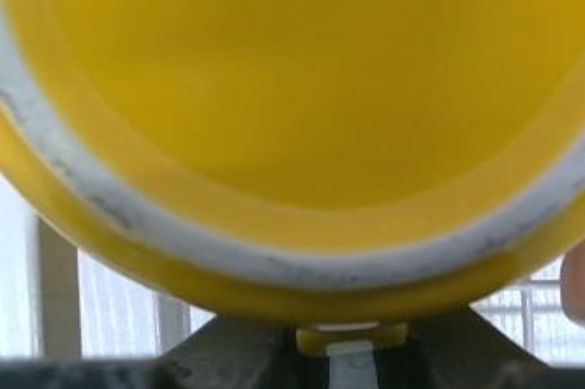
Question: how far is the yellow cup away from the gripper tips
A: 5.1 in
B: 9.0 in
C: 2.9 in
Answer: C

